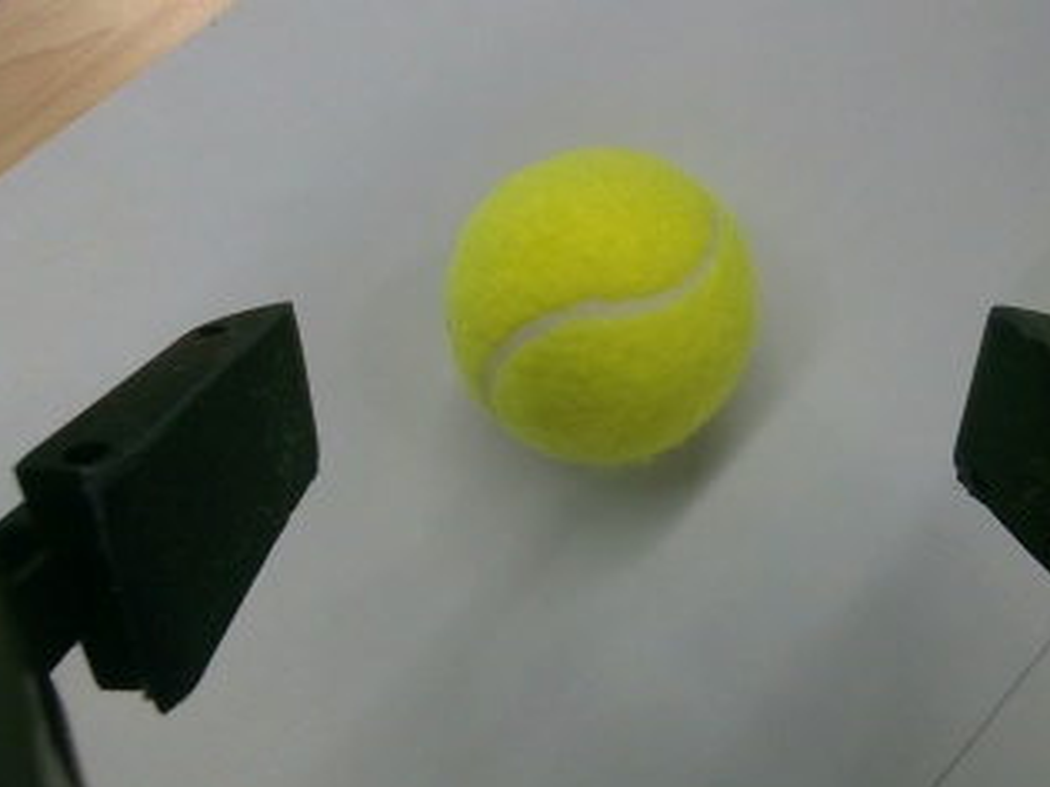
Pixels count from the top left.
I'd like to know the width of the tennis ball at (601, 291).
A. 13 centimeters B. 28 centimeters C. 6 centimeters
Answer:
C.
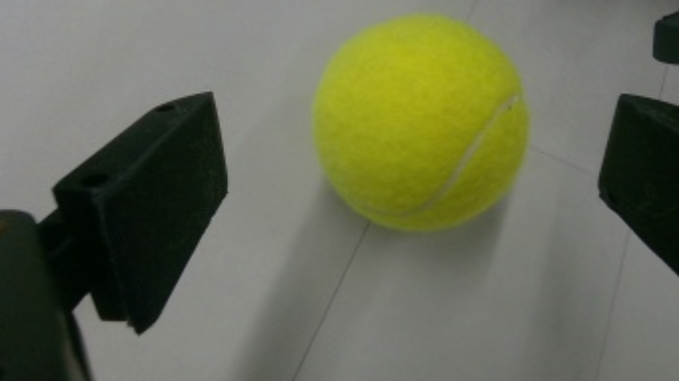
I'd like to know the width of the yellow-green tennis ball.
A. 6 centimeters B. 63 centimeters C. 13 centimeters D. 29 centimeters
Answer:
A.
